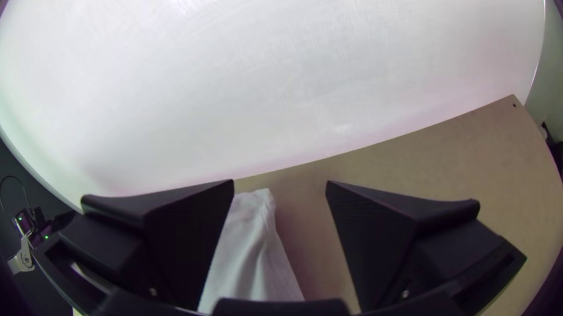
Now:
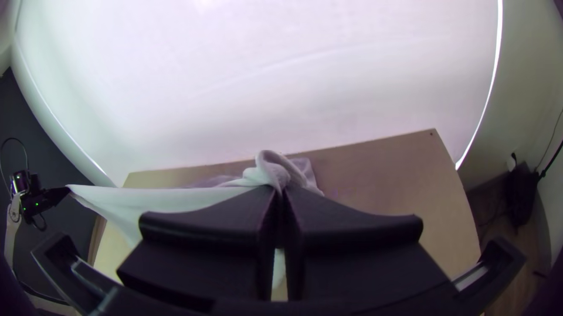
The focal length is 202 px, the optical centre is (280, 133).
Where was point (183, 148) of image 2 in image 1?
[110, 171]
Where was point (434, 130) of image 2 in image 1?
[513, 97]
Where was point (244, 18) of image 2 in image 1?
out of view
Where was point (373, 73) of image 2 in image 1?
out of view
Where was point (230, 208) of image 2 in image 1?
on the gripper
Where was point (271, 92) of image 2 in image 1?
[180, 38]
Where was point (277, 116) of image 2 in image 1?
[211, 95]
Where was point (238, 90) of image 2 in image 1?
[124, 55]
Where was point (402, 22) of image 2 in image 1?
out of view
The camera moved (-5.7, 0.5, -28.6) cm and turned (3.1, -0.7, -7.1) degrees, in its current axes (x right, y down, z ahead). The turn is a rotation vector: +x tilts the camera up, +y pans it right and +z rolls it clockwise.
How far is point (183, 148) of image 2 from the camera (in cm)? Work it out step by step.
Match in image 1: (110, 171)
Lens distortion: too large to triangulate
Depth: about 59.9 cm
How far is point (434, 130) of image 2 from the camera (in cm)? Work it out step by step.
Match in image 1: (513, 97)
Lens distortion: too large to triangulate
Depth: about 40.9 cm
